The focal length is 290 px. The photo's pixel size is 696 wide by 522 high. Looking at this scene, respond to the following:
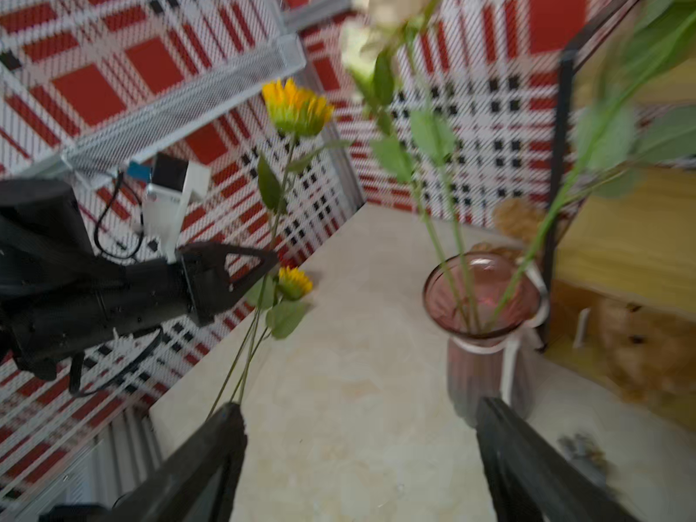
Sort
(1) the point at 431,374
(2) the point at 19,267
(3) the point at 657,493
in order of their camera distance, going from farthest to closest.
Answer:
(1) the point at 431,374 → (3) the point at 657,493 → (2) the point at 19,267

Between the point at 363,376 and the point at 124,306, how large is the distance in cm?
36.2

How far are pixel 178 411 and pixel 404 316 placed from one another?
19.09 inches

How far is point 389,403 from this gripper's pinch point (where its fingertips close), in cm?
39.6

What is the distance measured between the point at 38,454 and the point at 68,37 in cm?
69.5

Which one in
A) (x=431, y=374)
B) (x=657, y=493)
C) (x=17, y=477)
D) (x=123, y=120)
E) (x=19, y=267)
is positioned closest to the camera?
(x=19, y=267)

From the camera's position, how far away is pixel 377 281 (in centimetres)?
64.6

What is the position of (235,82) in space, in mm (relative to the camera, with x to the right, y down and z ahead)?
(-221, -327, 578)

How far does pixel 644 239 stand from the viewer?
0.288 m

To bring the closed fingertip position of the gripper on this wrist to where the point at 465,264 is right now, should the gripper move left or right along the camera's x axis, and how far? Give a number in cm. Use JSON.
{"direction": "right", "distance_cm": 12.0}

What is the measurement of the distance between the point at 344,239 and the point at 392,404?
44.9cm

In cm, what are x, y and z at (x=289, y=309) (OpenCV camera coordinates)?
(-12.4, 9.7, 63.5)

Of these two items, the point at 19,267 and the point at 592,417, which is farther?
the point at 592,417

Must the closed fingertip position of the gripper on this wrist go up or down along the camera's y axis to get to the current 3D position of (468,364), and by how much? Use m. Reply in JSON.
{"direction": "down", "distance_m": 0.054}

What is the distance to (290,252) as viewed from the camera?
83.7 cm

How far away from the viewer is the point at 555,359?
15.76 inches

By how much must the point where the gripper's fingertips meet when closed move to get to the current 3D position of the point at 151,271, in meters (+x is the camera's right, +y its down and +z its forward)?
(-0.175, -0.041, 0.164)

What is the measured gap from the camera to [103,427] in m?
0.641

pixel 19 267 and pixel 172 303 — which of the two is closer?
pixel 19 267

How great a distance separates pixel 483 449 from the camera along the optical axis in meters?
0.093

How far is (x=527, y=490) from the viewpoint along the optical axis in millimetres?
70

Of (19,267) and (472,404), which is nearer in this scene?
(19,267)

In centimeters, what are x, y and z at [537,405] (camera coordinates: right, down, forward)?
(24.9, 17.7, 37.8)

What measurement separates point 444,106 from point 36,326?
0.614 m

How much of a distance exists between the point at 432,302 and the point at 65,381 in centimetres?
70.6

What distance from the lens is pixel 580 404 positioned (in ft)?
1.186

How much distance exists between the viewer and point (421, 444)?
39.9 centimetres
